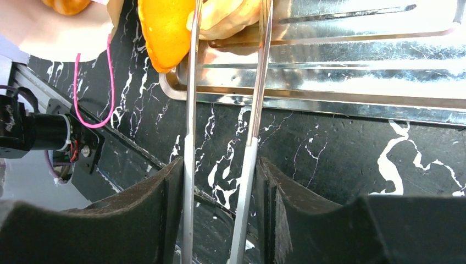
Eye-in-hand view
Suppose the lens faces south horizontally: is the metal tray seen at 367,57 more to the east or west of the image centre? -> west
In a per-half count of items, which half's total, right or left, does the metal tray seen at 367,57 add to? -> right
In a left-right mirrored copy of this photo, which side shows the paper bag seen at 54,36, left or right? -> right
